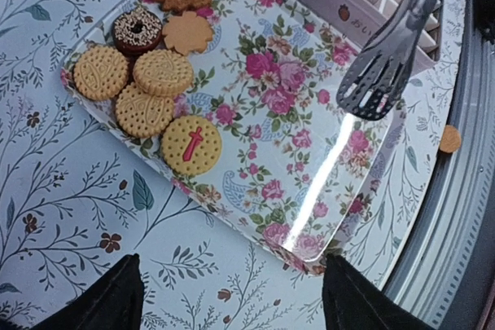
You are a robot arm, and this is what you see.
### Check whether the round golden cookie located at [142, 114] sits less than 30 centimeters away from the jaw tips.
yes

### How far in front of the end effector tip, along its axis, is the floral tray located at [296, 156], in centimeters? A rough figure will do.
around 15 centimeters

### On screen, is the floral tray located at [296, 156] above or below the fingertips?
above

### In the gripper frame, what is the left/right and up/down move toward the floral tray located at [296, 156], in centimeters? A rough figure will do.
right: 6 centimeters and down: 4 centimeters

